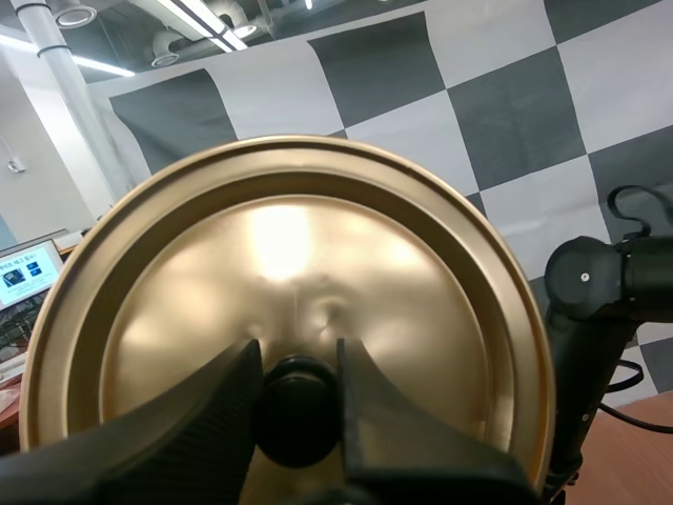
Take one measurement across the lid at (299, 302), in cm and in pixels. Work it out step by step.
Actual span ~ 17.2 cm
Opposite edges: (57, 283), (540, 321)
Apparent span = sqrt((540 - 57)**2 + (321 - 283)**2) = 484 px
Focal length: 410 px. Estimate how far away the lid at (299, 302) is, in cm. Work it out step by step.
Depth = focal length * actual span / apparent span = 410 * 17.2 / 484 = 14.6 cm
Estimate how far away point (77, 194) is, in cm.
402.6
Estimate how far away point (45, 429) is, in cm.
13.5
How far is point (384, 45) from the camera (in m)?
0.58
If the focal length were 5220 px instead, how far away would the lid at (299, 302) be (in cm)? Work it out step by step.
Depth = focal length * actual span / apparent span = 5220 * 17.2 / 484 = 185.5 cm
